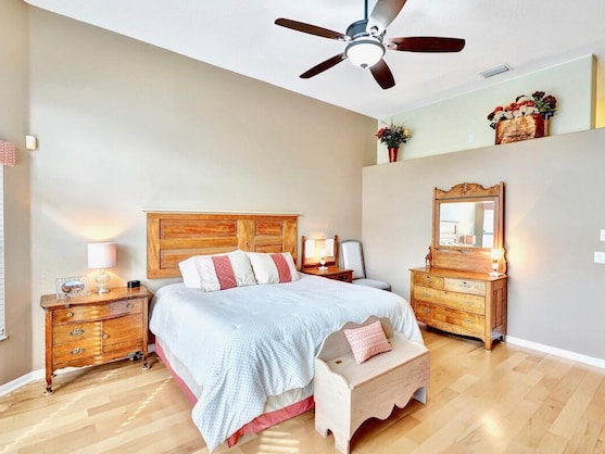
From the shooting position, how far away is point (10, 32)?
9.03ft

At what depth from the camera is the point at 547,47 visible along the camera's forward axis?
3078 millimetres

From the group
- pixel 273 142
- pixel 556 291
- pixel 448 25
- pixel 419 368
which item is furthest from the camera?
pixel 273 142

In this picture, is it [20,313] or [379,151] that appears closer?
[20,313]

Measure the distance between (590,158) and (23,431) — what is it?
5.27 m

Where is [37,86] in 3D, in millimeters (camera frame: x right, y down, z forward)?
(-2335, -1245, 2932)

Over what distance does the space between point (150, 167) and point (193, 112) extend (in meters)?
0.82

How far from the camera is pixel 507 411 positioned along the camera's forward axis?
2339mm

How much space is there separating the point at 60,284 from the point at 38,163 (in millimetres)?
1093

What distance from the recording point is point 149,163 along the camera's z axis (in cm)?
349

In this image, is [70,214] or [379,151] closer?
[70,214]

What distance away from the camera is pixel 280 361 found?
6.85 feet

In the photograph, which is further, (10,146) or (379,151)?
(379,151)

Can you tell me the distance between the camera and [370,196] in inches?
212

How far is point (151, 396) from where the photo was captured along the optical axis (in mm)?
2646

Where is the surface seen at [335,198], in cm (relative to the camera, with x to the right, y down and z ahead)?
(54, -47, 514)

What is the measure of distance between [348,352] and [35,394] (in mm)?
2557

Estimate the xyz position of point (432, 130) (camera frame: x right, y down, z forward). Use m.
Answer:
(2.00, -1.47, 4.76)

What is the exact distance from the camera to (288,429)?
2.21 meters

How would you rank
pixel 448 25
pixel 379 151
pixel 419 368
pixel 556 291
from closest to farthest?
pixel 419 368, pixel 448 25, pixel 556 291, pixel 379 151

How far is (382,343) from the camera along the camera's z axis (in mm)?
2347

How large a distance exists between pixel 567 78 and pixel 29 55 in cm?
535

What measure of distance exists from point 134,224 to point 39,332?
4.02ft
